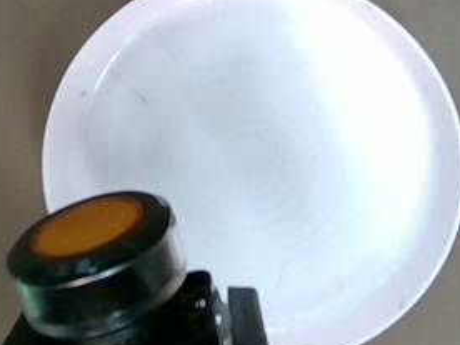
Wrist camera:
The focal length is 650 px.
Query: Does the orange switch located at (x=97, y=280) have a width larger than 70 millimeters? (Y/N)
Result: N
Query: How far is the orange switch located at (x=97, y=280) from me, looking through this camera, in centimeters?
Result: ~12 centimeters
